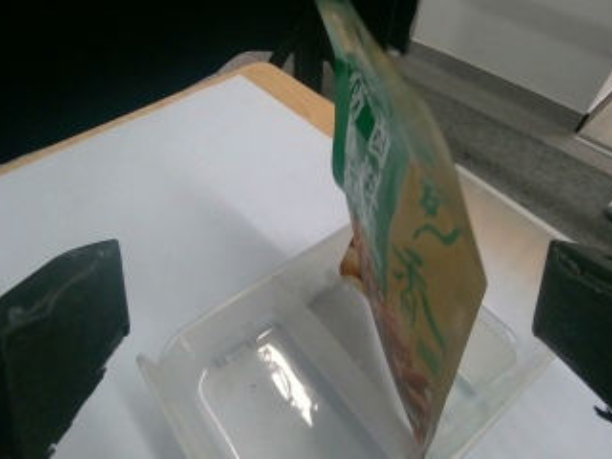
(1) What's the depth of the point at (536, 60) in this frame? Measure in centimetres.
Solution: 147.7 cm
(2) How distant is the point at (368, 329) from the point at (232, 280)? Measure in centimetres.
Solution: 11.3 cm
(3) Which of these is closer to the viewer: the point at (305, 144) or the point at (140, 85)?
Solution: the point at (305, 144)
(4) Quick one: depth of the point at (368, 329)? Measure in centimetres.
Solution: 30.8 cm
